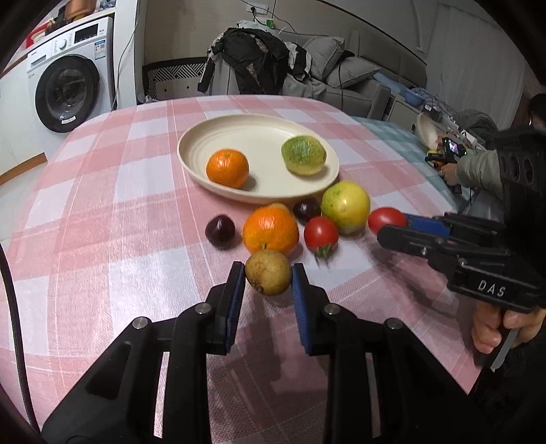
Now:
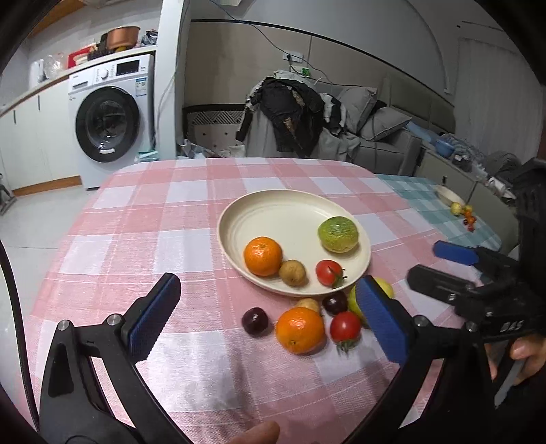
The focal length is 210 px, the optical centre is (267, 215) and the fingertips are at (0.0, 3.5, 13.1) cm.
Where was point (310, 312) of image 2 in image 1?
[280, 211]
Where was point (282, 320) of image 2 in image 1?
[249, 220]
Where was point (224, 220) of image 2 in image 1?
[185, 141]
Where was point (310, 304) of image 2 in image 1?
[279, 207]
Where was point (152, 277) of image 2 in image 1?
[113, 207]
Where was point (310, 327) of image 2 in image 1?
[281, 224]
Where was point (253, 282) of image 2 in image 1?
[217, 193]
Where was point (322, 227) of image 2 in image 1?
[287, 141]
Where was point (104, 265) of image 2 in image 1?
[66, 208]
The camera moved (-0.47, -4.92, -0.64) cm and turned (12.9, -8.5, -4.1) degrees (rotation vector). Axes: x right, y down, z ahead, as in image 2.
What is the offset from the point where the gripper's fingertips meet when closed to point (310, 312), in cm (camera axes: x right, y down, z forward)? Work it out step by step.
Same point in image 1: (280, 211)
Lens distortion: too large to triangulate
Depth by eye: about 18.2 cm
Right of the camera: about 4.0 cm
Down from the camera: about 9.2 cm
Offset = (right, down, depth) - fingertips = (4.0, 9.2, 18.2) - (0.0, 3.5, 13.1) = (4.0, 5.7, 5.1) cm
Between the fingers? no
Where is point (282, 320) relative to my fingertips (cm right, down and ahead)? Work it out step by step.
Same point in image 1: (249, 220)
Lens distortion: too large to triangulate
Depth by eye: about 18.3 cm
Right of the camera: about 1.4 cm
Down from the camera: about 10.1 cm
Offset = (right, down, depth) - fingertips = (1.4, 10.1, 18.3) - (0.0, 3.5, 13.1) = (1.4, 6.6, 5.2) cm
Between the fingers? no
